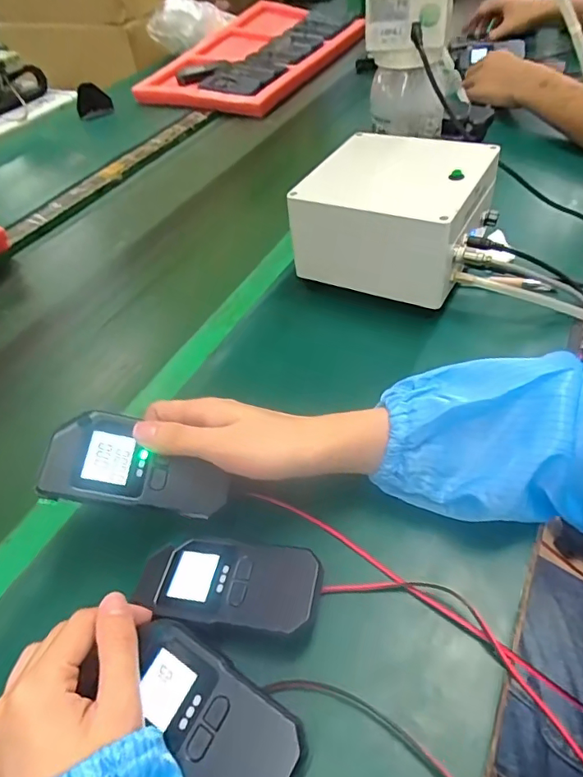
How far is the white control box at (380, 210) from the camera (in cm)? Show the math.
Opposite edges: (286, 197), (492, 197)
True size ≈ 21.6 cm
Apparent size = 492 - 286 = 206 px
Focal length ≈ 510 px
Depth = focal length * true size / apparent size = 510 * 21.6 / 206 = 53.5 cm
